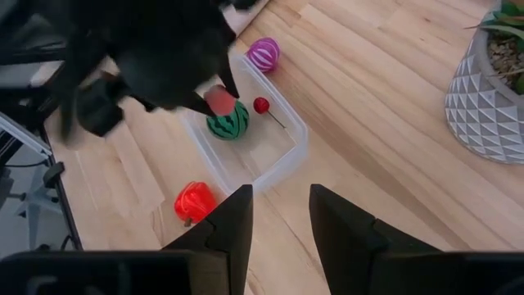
Reading the image from its top edge downward, does the green striped ball at 228,126 come after the purple ball at 263,53?

Yes

If someone wants the gripper to back off from the green striped ball at 228,126, which way, right or left, should they move it in the camera's view?

Right

